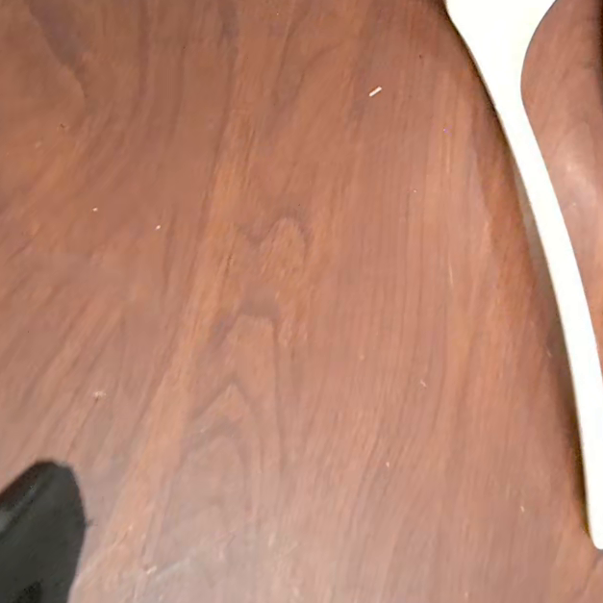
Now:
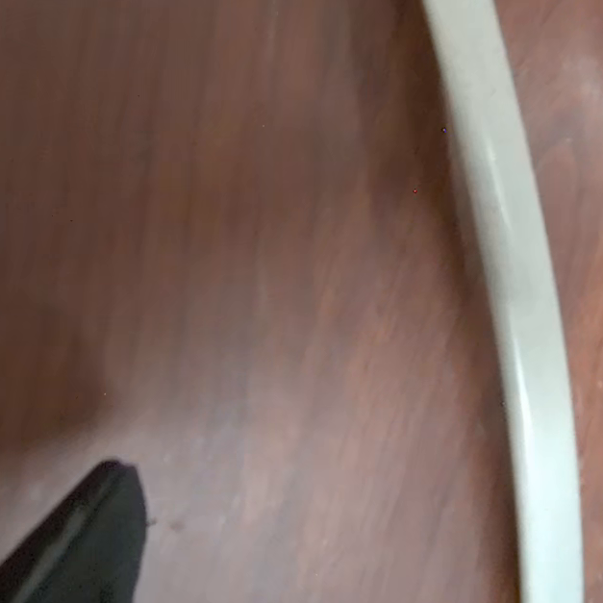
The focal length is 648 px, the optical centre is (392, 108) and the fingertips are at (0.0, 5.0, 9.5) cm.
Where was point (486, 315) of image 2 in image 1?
[546, 292]
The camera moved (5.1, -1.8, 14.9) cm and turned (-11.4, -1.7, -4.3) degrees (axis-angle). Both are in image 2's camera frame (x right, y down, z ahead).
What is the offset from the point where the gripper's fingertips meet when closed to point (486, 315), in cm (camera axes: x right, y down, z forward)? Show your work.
In image 1: (546, 292)
Lens distortion: small, but non-square pixels can throw off triangulation
Estimated depth ≈ 13.6 cm
Right of the camera ≈ 2.0 cm
Down from the camera ≈ 4.1 cm
Offset = (right, down, depth) - fingertips = (2.0, 4.1, 13.6) - (0.0, 5.0, 9.5) = (2.0, -0.9, 4.1) cm
Between the fingers? no
